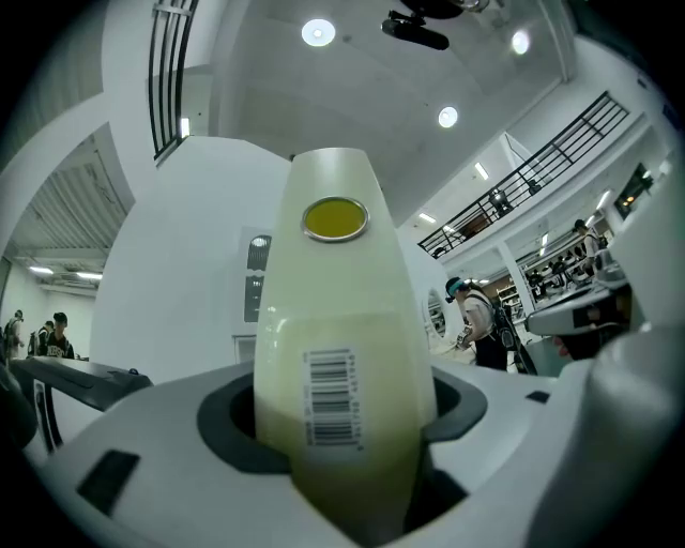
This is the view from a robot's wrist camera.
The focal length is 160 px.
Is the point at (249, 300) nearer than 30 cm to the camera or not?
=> no
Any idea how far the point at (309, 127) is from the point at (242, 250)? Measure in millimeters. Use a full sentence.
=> The segment joining the point at (309, 127) and the point at (242, 250) has a length of 3649 mm.
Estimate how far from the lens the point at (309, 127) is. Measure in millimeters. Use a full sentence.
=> The estimated depth of the point at (309, 127) from the camera is 2783 mm.
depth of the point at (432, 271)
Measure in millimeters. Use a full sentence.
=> The estimated depth of the point at (432, 271) from the camera is 2296 mm.
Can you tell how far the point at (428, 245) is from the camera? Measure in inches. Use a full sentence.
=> The point at (428, 245) is at a depth of 162.8 in.
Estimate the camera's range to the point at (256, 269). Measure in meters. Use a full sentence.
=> Relative to the camera, the point at (256, 269) sits at a depth of 0.822 m.
